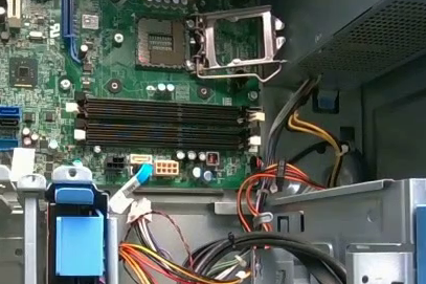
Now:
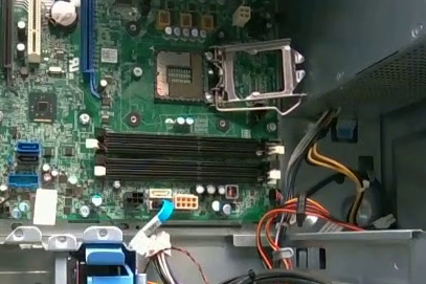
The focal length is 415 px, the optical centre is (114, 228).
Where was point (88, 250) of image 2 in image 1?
[57, 190]
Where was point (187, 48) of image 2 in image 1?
[169, 16]
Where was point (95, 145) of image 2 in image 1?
[75, 109]
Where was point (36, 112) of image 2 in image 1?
[16, 77]
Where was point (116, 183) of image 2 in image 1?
[97, 148]
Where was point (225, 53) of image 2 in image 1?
[206, 21]
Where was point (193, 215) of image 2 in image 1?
[174, 182]
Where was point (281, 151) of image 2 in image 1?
[261, 118]
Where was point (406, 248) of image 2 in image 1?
[379, 200]
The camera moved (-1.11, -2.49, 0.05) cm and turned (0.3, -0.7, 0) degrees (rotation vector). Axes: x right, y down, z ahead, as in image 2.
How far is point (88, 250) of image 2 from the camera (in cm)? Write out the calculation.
In image 1: (57, 190)
Lens distortion: small
Without the rotation = (57, 190) rotated by (-0.3, 0.7, 0) degrees = (62, 192)
Parallax in y = 192 - 250 = -58 px
Pixels from centre = 192 - 228 = -36 px
Depth = (focal length × move down - pixels from centre × move ahead) / parallax = (415 × (-2.49) - (-36) × 0.05) / (-58) = (-1033.35 - (-1.8)) / (-58) = -1031.55 / (-58) = 17.8 cm
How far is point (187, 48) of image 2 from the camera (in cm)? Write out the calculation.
In image 1: (169, 16)
Lens distortion: small
Without the rotation = (169, 16) rotated by (-0.3, 0.7, 0) degrees = (174, 18)
Parallax in y = 18 - 48 = -30 px
Pixels from centre = 18 - 228 = -210 px
Depth = (focal length × move down - pixels from centre × move ahead) / parallax = (415 × (-2.49) - (-210) × 0.05) / (-30) = (-1033.35 - (-10.5)) / (-30) = -1022.85 / (-30) = 34.1 cm
